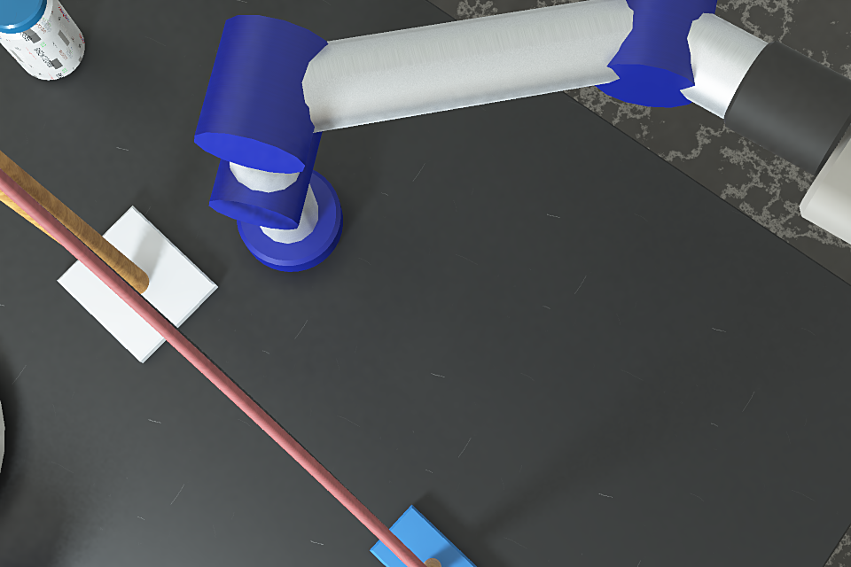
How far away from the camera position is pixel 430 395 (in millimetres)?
1097

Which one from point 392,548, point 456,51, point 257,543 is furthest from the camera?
point 257,543

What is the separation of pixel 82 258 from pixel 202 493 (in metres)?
0.374

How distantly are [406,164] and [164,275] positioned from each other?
9.69 inches

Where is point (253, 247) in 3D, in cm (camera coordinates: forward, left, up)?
(108.9, 15.5, 3.2)

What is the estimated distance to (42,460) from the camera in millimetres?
1089

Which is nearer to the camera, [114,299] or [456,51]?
[456,51]

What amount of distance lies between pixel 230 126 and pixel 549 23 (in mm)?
215

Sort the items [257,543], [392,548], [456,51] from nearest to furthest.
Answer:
[456,51]
[392,548]
[257,543]

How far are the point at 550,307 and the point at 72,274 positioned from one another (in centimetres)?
43.8

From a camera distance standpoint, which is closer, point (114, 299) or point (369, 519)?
point (369, 519)

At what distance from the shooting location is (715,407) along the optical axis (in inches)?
43.00

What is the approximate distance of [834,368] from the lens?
1098 millimetres

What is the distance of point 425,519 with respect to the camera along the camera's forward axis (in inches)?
41.79

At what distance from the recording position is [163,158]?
114.2 cm

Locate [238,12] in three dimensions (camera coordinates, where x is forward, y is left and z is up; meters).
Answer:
(1.169, 0.180, 0.261)

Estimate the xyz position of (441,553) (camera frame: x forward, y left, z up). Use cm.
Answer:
(105.5, -1.4, -23.5)

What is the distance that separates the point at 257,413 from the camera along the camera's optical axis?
2.726 ft

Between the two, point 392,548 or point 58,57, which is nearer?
point 392,548

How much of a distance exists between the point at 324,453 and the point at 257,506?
0.076 meters

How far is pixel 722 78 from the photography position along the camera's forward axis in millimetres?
777

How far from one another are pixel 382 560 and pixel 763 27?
1.178 m

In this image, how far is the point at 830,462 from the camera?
42.59 inches
